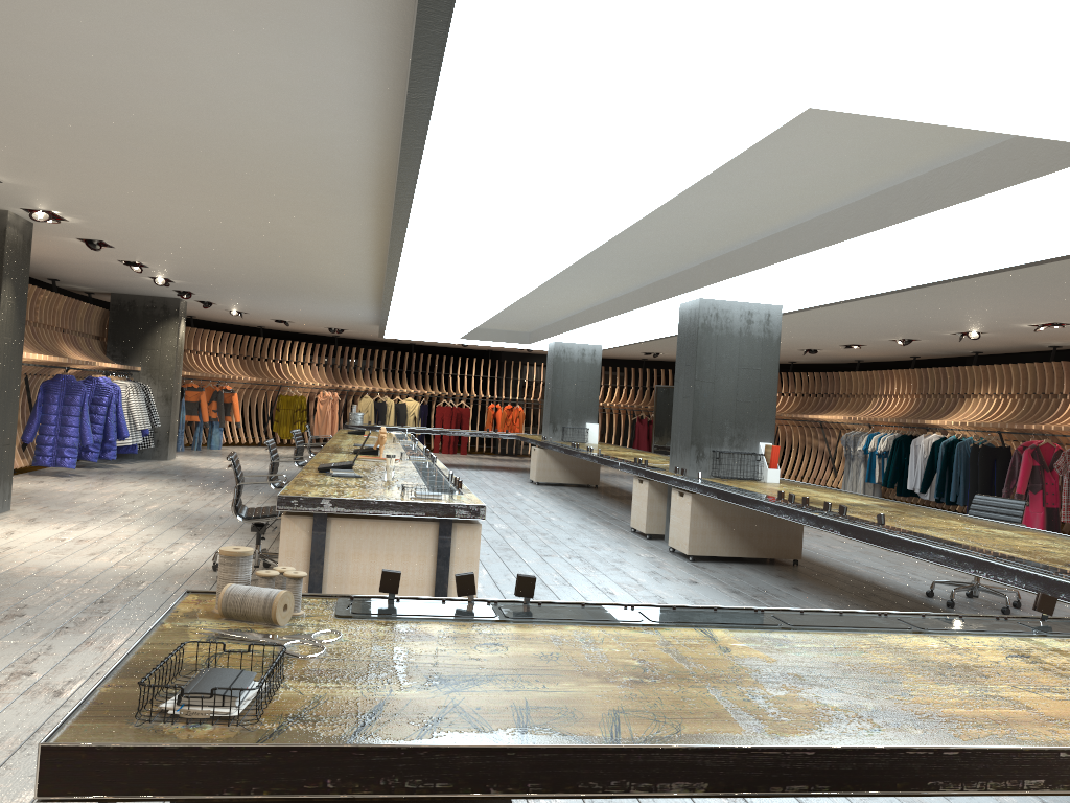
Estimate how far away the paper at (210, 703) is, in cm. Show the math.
Endpoints: (163, 705), (255, 696)
True size ≈ 17.0 cm
Apparent size = √((255 - 163)² + (705 - 696)²) = 92 px
Focal length ≈ 930 px
Depth = focal length · true size / apparent size = 930 · 17.0 / 92 = 171.8 cm
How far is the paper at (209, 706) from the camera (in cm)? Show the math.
Endpoints: (159, 707), (247, 705)
True size ≈ 16.3 cm
Apparent size = √((247 - 159)² + (707 - 705)²) = 88 px
Depth = focal length · true size / apparent size = 930 · 16.3 / 88 = 172.3 cm
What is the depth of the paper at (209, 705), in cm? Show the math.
Endpoints: (159, 707), (247, 706)
True size ≈ 16.3 cm
Apparent size = √((247 - 159)² + (707 - 706)²) = 88 px
Depth = focal length · true size / apparent size = 930 · 16.3 / 88 = 172.3 cm
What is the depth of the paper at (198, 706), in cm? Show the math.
Endpoints: (159, 707), (245, 707)
True size ≈ 16.1 cm
Apparent size = 245 - 159 = 86 px
Depth = focal length · true size / apparent size = 930 · 16.1 / 86 = 174.1 cm
